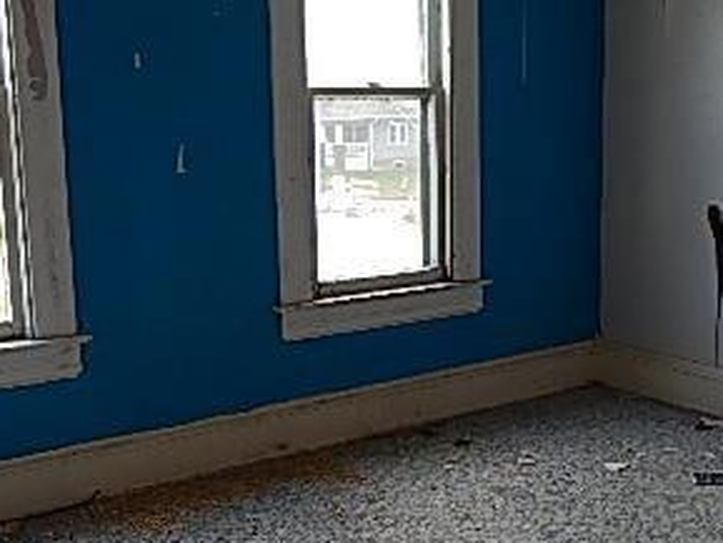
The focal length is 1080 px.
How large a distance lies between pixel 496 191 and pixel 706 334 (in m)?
1.04

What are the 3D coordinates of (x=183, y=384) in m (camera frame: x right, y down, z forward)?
(-0.60, 0.38, 3.73)

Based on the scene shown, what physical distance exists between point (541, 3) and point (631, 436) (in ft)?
5.84

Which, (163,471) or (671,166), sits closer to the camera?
(163,471)

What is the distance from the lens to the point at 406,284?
4219mm

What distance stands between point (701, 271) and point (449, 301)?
104 cm

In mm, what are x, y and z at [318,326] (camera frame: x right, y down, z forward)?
(-150, 201, 3973)

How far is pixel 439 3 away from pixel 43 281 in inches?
70.6

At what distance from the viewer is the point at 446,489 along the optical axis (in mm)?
3561

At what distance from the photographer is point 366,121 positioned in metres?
4.07

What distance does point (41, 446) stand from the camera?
3469mm

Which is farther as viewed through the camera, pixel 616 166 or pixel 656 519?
pixel 616 166

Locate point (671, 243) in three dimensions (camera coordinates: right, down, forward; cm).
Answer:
(130, -11, 443)

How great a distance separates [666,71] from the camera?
434 cm

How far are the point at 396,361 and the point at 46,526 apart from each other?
1.45m

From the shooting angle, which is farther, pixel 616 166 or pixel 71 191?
pixel 616 166

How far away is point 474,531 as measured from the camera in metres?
3.20

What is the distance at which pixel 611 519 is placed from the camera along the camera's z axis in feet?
10.7

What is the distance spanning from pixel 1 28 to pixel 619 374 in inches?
114

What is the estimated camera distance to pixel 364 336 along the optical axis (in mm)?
4110

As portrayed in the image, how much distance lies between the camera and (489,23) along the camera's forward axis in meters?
4.24
